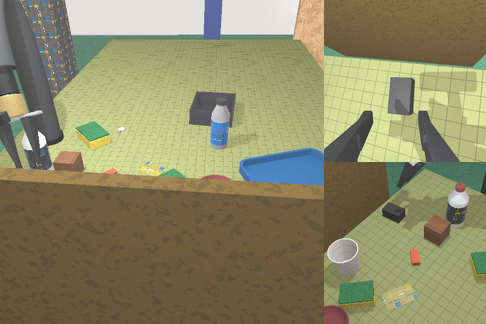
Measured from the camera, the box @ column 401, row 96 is 8.3 in away.
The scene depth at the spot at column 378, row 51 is 36.1 in.
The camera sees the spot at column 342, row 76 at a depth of 11.6 in.
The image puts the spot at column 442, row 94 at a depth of 9.0 in.
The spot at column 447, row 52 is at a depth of 28.2 in.
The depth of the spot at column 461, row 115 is 8.4 in.
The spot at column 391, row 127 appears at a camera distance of 9.6 in.
